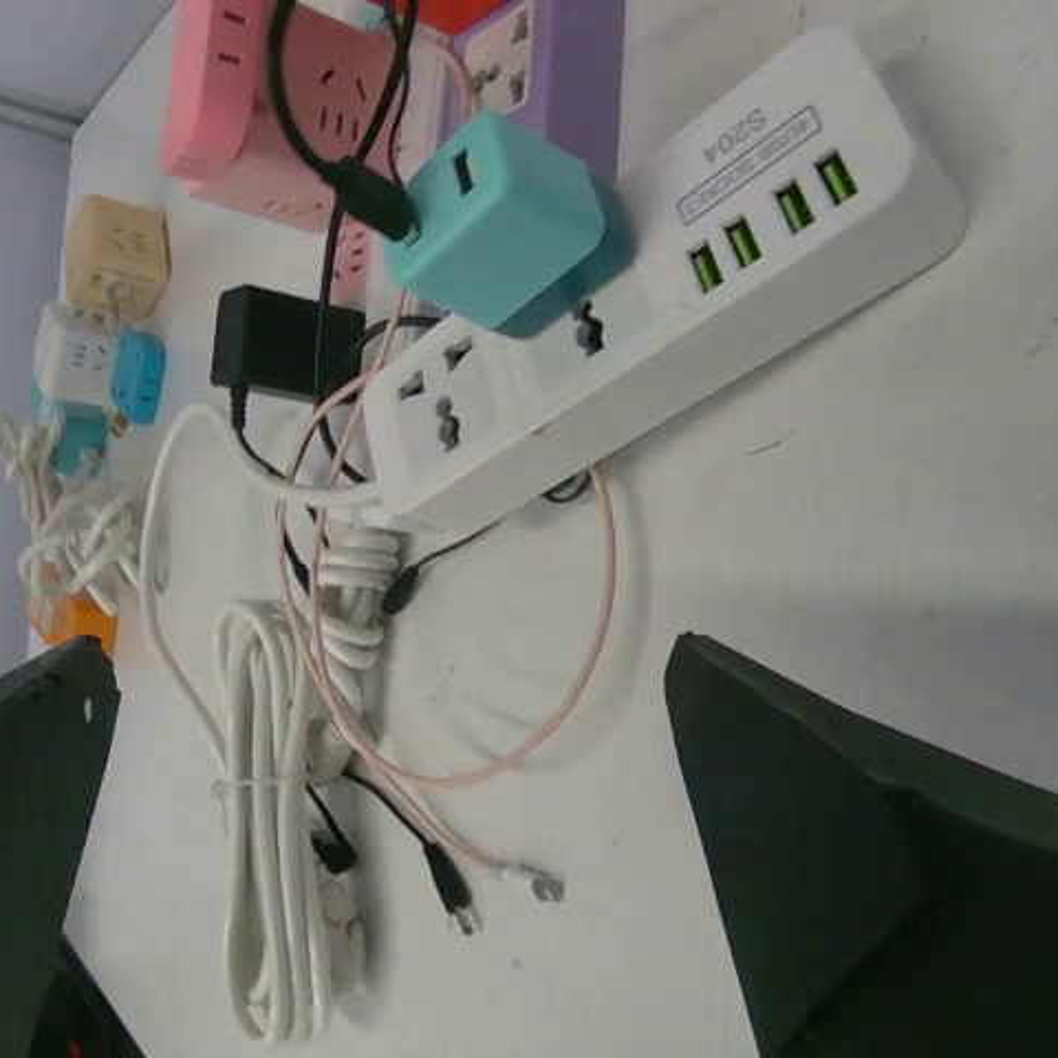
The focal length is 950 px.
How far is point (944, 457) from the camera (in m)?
0.201
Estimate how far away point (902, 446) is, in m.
0.210
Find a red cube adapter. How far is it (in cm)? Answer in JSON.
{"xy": [228, 153], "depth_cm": 30.3}
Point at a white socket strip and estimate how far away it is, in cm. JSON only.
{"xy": [794, 208], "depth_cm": 20.2}
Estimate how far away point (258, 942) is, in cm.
38.0
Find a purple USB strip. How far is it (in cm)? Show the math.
Position in the image: (560, 100)
Edge pixels: (479, 84), (620, 90)
Span in pixels = √((620 − 479)² + (90 − 84)²) = 141 px
Actual span ≈ 4.4 cm
Depth = focal length × actual span / span in pixels = 950 × 4.4 / 141 = 29.6 cm
